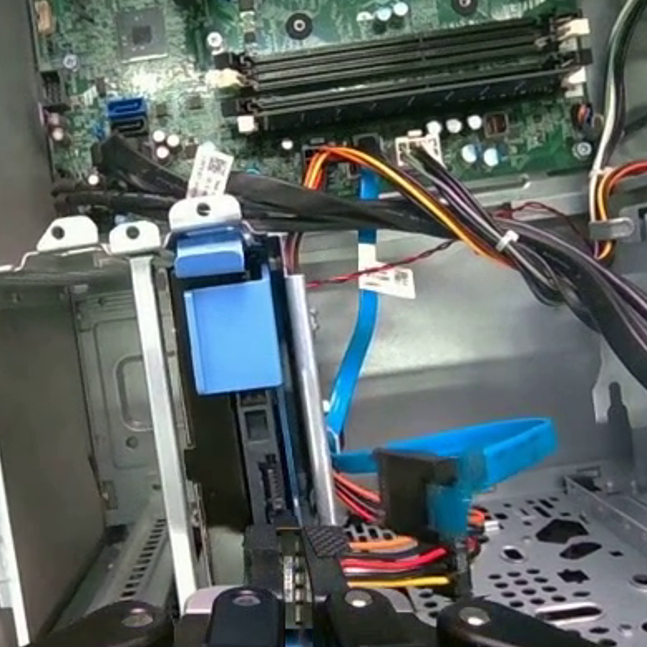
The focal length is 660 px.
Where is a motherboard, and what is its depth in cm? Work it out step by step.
Pixel: (269, 30)
Endpoints: (36, 42), (586, 33)
Apparent span = √((586 - 36)² + (42 - 33)²) = 550 px
Actual span ≈ 24.1 cm
Depth = focal length · actual span / apparent span = 660 · 24.1 / 550 = 28.9 cm
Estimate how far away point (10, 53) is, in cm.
26.2
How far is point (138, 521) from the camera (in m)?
0.310
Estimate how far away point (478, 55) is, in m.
0.287
